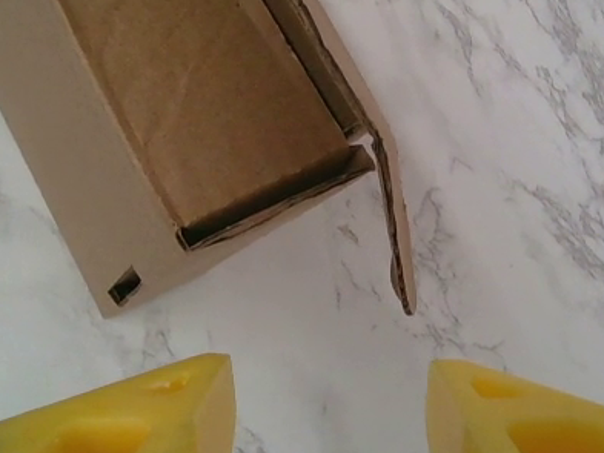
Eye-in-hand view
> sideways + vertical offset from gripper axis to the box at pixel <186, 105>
left 3.2 cm / up 2.6 cm
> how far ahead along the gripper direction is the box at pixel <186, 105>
about 5.4 cm
